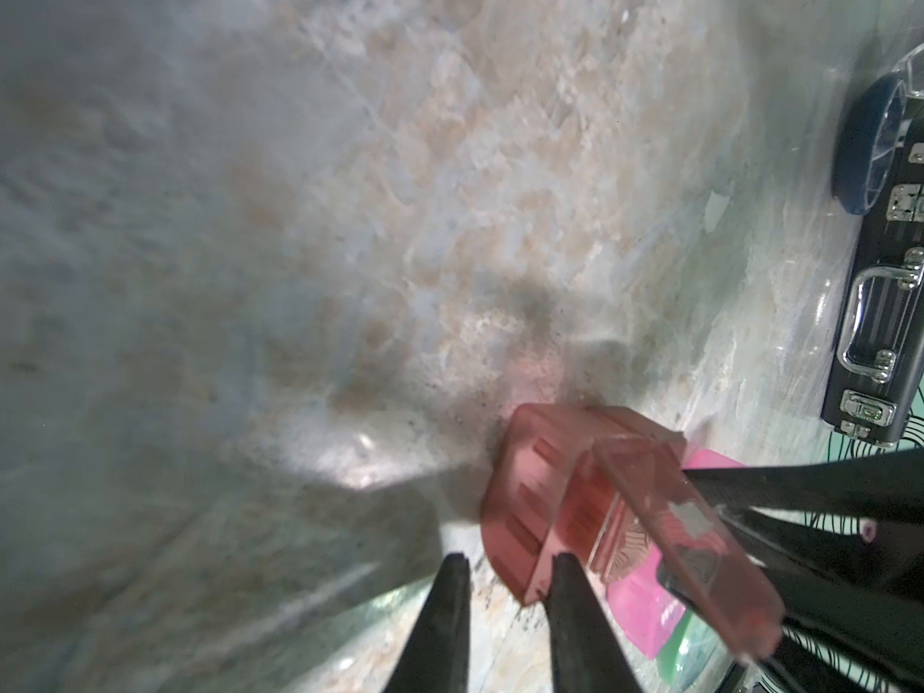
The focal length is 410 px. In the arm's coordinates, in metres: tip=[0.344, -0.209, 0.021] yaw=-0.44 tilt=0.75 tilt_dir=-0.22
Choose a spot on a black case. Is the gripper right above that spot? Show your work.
Black case: pixel (912, 253)
Where the gripper would land: (506, 564)
Gap right in the image ≈ 0.413 m
Gap up in the image ≈ 0.030 m
Image right, in the arm's axes = (cos(yaw), sin(yaw)) = (cos(-0.44), sin(-0.44)) = (0.905, -0.426)
Image up, in the arm's axes = (-sin(yaw), cos(yaw)) = (0.426, 0.905)
Move = gap right × image right + gap up × image up = 0.413 × (0.905, -0.426) + 0.030 × (0.426, 0.905) = (0.387, -0.149) m
New position = tip + move = (0.344, -0.209) + (0.387, -0.149) = (0.731, -0.358) m
Distance to move = √(0.387² + (-0.149)²) = 0.415 m
Lined up (within 0.02 m)? 0.415 ≥ 0.02, so no
